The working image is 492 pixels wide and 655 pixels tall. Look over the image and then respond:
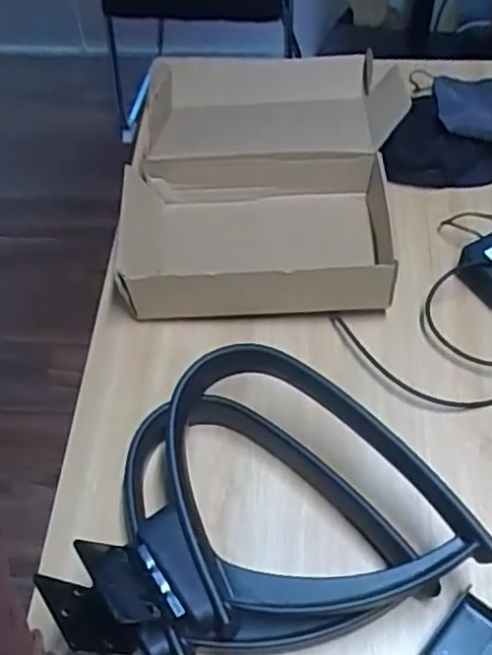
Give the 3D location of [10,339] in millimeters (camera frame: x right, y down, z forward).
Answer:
(-667, 43, 1896)

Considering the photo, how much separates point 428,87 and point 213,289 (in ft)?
1.826

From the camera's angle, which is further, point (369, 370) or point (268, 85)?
point (268, 85)

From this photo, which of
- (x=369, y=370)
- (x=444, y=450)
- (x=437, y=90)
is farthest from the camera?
(x=437, y=90)

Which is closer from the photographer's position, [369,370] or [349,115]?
[369,370]

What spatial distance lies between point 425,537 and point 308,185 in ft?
1.679

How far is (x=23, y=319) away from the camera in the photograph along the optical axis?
6.263 feet

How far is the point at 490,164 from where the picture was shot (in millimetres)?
942

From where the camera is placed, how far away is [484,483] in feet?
2.132

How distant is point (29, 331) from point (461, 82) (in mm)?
1300

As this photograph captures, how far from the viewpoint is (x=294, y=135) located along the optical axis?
1.110 meters

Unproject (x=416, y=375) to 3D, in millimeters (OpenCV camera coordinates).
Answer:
(201, 58, 765)

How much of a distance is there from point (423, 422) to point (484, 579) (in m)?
0.184

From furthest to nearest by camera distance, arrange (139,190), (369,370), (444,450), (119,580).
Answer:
(139,190), (369,370), (444,450), (119,580)

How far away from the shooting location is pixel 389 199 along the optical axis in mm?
923

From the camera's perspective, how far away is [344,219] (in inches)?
36.54

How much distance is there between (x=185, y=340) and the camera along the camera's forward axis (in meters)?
0.817

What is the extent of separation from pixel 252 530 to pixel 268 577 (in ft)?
0.324

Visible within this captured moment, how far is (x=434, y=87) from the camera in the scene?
3.483 ft

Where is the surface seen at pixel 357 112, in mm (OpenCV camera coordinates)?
(174, -325, 1074)

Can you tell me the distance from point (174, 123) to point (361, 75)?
306mm

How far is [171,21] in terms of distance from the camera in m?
2.105

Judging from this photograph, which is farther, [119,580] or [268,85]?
[268,85]
